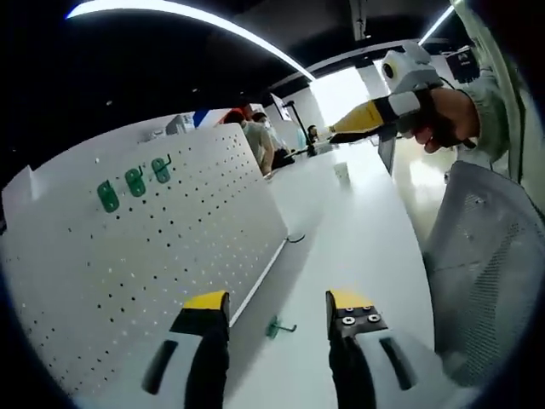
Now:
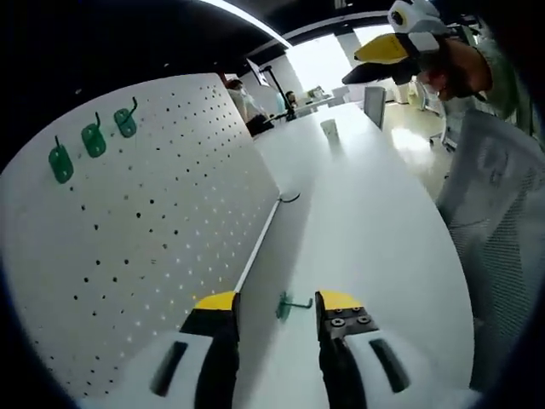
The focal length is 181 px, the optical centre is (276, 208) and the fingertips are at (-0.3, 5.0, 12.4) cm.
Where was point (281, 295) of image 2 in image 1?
[272, 318]
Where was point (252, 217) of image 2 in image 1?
[259, 253]
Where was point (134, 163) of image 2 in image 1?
[167, 204]
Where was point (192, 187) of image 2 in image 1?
[211, 227]
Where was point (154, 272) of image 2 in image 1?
[166, 296]
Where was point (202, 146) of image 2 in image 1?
[221, 192]
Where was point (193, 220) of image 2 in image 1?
[209, 253]
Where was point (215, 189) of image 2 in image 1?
[230, 228]
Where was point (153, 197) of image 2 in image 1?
[180, 232]
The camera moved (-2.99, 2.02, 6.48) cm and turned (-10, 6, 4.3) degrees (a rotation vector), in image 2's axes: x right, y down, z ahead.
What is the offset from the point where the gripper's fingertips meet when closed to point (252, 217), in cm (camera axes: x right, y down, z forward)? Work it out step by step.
In image 1: (259, 253)
Lens distortion: small
Corrected for the turn = (259, 253) rotated by (10, -6, -4.3) degrees = (243, 223)
Disparity in x = 243 - 252 = -9 px, too small to triangulate
Depth ≈ 36.5 cm
Right of the camera = (x - centre x) × depth / focal length = (252 - 276) × 36.5 / 181 = -4.8 cm
Down from the camera = (y - centre y) × depth / focal length = (217 - 208) × 36.5 / 181 = 1.8 cm
From the fingertips = (right, down, depth) - fingertips = (-4.8, 1.8, 36.5) - (-0.3, 5.0, 12.4) = (-4.5, -3.2, 24.1) cm
Between the fingers? no
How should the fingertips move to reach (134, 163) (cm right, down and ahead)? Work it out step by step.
In image 1: (167, 204)
Lens distortion: too large to triangulate
Depth ≈ 16.2 cm
Right of the camera ≈ -17.1 cm
Down from the camera ≈ -5.5 cm
From the fingertips = (right, down, depth) - fingertips = (-17.1, -5.5, 16.2) - (-0.3, 5.0, 12.4) = (-16.8, -10.5, 3.8) cm
Between the fingers? no
